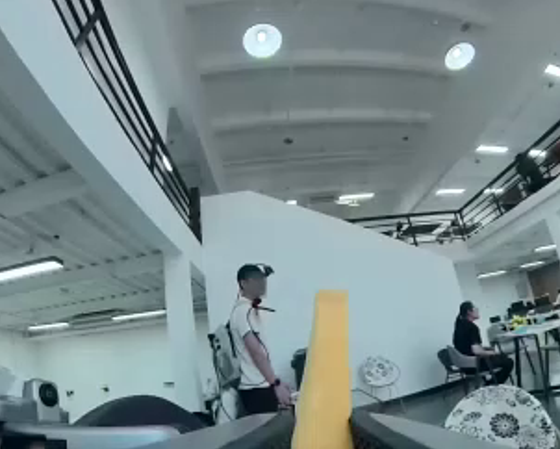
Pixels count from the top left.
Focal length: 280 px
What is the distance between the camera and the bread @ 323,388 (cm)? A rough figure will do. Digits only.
10
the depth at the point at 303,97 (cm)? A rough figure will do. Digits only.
513
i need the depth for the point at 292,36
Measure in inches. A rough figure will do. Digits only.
163
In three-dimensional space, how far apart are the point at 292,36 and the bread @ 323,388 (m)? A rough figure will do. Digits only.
5.06
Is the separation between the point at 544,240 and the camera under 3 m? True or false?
false
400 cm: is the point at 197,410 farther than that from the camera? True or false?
false
